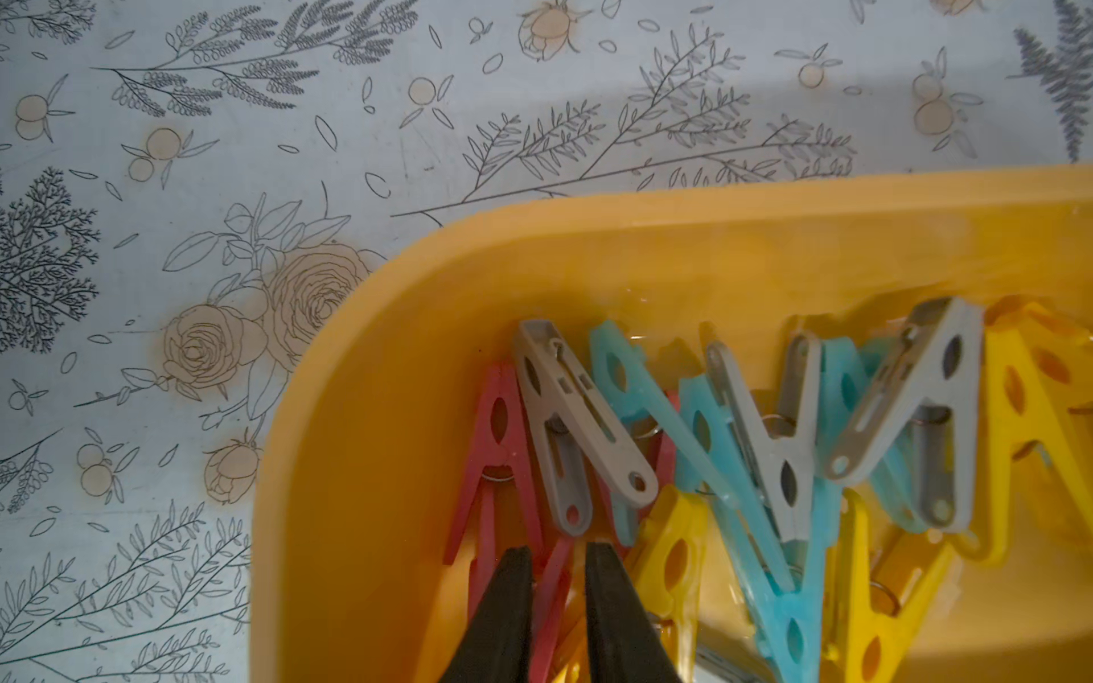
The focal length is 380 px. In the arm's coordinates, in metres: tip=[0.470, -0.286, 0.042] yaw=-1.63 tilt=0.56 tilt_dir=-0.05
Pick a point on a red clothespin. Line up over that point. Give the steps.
Red clothespin: at (502, 451)
Going straight down, the gripper lands at: (550, 534)
Error right in the picture ≈ -0.014 m
Error up in the picture ≈ 0.022 m
Picture right, in the arm's axes = (cos(yaw), sin(yaw)) = (cos(-1.63), sin(-1.63)) = (-0.059, -0.998)
Picture up, in the arm's axes = (-sin(yaw), cos(yaw)) = (0.998, -0.059)
Move = error right × picture right + error up × picture up = -0.014 × (-0.059, -0.998) + 0.022 × (0.998, -0.059) = (0.023, 0.013) m
New position = tip + move = (0.470, -0.286) + (0.023, 0.013) = (0.493, -0.273) m
Length of the move = √(0.023² + 0.013²) = 0.026 m
Lined up to begin with (within 0.02 m)? 0.026 ≥ 0.02, so no
